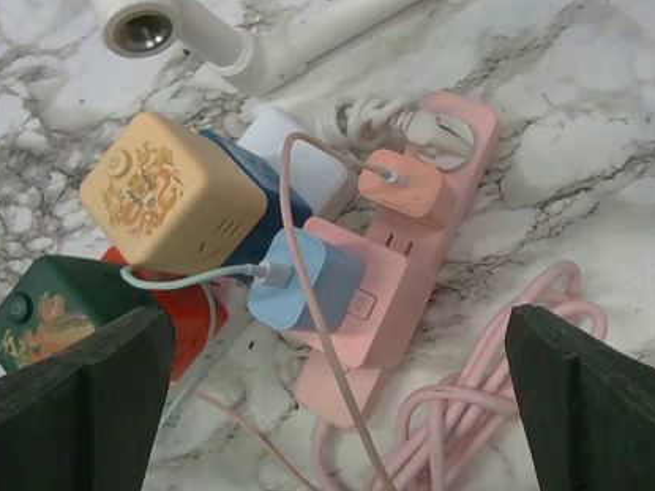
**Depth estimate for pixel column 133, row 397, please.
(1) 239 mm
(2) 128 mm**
2

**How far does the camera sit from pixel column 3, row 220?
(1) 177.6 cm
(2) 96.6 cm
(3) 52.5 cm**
3

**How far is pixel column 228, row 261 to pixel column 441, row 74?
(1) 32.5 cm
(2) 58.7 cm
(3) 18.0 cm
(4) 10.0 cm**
3

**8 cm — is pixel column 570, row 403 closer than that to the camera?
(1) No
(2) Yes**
1

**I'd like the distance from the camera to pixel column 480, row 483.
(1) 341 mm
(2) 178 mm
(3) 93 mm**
1

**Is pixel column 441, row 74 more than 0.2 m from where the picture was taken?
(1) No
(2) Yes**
2

